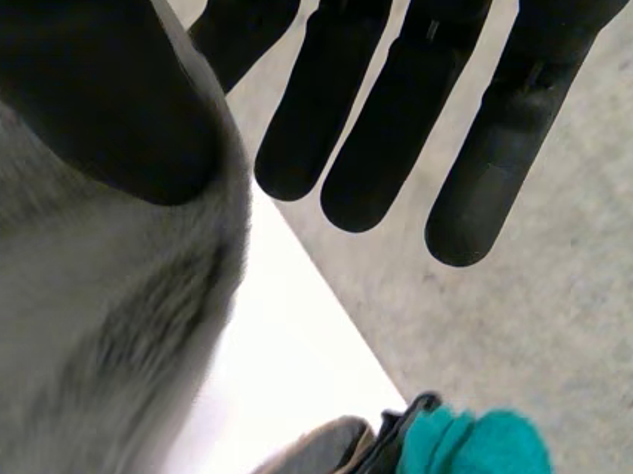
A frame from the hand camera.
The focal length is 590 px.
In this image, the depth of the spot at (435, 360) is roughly 0.66 m.
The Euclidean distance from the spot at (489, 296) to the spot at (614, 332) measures 0.12 m.
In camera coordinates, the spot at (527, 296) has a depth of 0.61 m.
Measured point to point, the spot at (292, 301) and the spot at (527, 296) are 0.24 m apart.
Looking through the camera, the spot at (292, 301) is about 0.60 m away.
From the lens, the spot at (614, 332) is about 0.59 m away.
